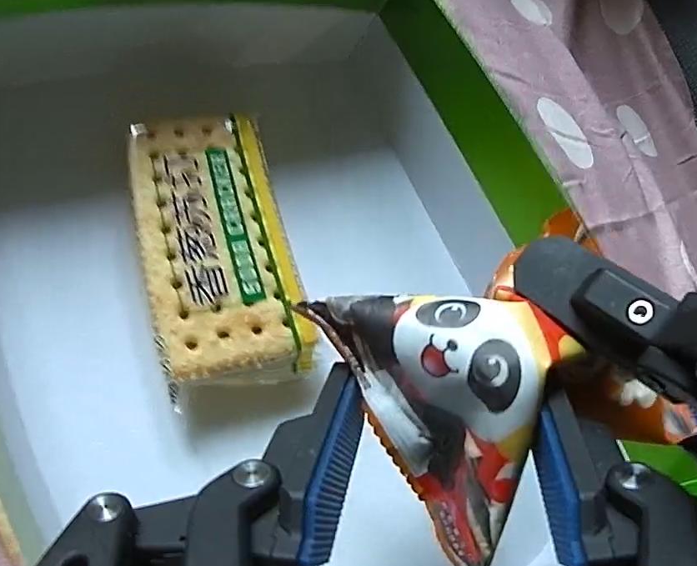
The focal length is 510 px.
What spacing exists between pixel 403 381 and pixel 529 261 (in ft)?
0.131

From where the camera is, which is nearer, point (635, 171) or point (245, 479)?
point (245, 479)

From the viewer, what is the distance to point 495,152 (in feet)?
0.657

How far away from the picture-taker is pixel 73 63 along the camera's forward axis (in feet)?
0.577

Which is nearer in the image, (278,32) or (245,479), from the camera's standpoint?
(245,479)

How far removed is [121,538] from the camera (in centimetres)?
7.0

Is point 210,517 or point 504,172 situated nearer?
point 210,517

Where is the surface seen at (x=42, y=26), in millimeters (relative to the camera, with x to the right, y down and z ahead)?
(-123, -91, 151)

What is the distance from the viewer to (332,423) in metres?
0.098

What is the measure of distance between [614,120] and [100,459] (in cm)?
52.0

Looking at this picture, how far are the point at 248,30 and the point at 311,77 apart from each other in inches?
1.80

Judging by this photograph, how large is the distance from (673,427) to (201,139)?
7.13 inches

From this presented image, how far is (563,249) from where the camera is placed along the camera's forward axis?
10.9 centimetres

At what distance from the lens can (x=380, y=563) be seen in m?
0.162

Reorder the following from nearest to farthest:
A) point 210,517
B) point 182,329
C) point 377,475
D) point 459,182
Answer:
point 210,517
point 182,329
point 377,475
point 459,182

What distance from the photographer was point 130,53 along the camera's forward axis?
188 mm

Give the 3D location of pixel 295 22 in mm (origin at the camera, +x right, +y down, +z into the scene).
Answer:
(-29, -120, 217)

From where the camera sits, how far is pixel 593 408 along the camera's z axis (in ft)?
0.355

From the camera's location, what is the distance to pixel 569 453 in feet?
0.266

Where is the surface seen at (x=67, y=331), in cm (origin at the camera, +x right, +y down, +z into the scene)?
(-9.4, 1.7, 15.1)

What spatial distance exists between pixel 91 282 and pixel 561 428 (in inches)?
5.93

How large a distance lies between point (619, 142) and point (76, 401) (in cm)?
45.7

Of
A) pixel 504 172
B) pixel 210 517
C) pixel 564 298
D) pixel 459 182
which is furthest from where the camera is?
pixel 459 182
